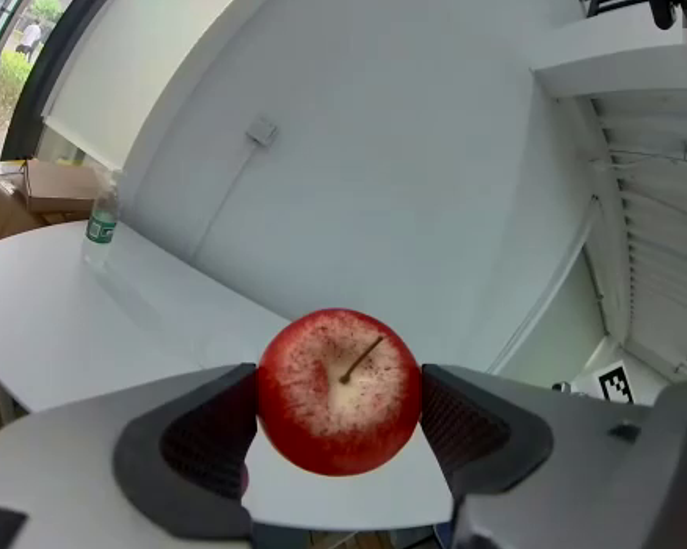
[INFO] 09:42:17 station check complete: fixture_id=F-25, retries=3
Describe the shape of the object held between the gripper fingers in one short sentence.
It is round, with a small dip at the stem.
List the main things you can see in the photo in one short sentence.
An apple held between two gripper fingers, a white table, a clear bottle, a cardboard box and a black-and-white marker are in view.
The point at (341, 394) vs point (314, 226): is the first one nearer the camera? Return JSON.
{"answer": true}
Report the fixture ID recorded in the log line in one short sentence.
The fixture ID is F-25.
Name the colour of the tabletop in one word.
White
